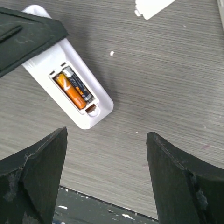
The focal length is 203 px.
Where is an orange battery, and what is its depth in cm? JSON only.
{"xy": [67, 91], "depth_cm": 20.6}
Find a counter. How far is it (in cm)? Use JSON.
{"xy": [172, 84], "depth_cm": 22.3}
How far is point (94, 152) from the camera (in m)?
0.262
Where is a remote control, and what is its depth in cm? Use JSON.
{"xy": [67, 58], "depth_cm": 19.5}
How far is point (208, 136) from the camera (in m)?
0.225
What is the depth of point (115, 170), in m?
0.260
